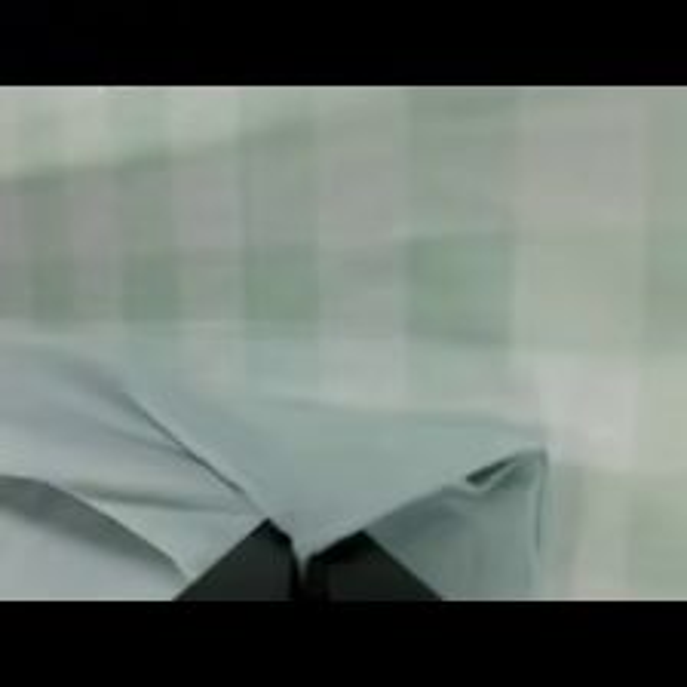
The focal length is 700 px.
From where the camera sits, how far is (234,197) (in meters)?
0.314

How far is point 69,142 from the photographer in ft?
1.235

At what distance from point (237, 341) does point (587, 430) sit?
15.7 cm

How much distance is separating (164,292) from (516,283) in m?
0.176

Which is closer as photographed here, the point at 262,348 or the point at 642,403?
the point at 642,403

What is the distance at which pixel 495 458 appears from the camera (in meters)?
0.254

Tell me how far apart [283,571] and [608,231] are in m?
0.156

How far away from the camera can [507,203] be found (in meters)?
0.243

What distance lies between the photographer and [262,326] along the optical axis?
1.031 feet

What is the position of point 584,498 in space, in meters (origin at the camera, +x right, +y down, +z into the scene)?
(0.098, 0.040, 0.241)

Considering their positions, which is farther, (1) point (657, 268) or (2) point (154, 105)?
(2) point (154, 105)

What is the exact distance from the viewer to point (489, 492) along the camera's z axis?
0.256 metres

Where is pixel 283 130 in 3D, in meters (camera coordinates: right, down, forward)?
(-0.006, -0.105, 0.294)

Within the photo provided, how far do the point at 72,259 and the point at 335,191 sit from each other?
0.573 feet

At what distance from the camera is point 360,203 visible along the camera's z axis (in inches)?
10.88

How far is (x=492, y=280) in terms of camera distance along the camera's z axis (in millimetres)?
250

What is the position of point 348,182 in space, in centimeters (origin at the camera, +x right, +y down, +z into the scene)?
(2.0, -7.9, 27.9)

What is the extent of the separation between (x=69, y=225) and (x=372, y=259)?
193 millimetres

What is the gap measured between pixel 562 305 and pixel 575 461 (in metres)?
0.054

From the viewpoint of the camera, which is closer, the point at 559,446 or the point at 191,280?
the point at 559,446

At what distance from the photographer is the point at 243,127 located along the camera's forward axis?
12.04 inches
